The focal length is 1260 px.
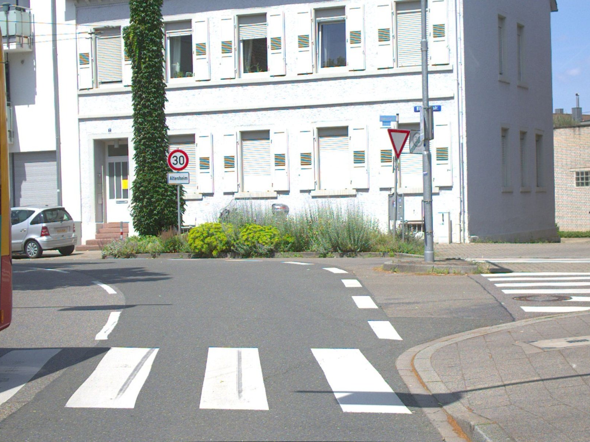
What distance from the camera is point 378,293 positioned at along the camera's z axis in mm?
17908

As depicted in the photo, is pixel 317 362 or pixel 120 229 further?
pixel 120 229

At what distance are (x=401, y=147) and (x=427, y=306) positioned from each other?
2144cm

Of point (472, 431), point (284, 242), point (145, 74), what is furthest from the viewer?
point (145, 74)

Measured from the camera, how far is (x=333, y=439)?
813 centimetres

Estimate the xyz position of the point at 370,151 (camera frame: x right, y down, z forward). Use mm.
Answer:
(2252, -2057, 37832)

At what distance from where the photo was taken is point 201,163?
33615 millimetres

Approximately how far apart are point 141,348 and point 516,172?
97.9 ft

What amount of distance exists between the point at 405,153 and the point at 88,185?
14.5m

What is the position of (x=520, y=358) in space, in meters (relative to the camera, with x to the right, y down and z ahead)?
(2.03, 1.24, 11.42)

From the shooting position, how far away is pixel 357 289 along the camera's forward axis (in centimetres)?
1852

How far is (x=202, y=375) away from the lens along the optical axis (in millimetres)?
10822

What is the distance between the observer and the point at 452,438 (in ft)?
27.5

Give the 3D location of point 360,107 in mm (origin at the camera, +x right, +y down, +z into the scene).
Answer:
(1962, -3399, 37932)

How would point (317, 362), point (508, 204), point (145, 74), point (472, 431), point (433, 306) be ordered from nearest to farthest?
1. point (472, 431)
2. point (317, 362)
3. point (433, 306)
4. point (145, 74)
5. point (508, 204)

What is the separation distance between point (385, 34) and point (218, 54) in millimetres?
5479

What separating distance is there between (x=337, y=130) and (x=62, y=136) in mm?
9707

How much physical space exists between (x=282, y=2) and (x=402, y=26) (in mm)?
3996

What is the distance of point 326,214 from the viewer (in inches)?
1284

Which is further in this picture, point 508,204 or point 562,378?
point 508,204

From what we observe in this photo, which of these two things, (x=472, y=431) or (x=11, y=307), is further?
(x=11, y=307)

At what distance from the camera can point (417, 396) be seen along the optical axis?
395 inches

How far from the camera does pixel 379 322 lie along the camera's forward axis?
14641 mm
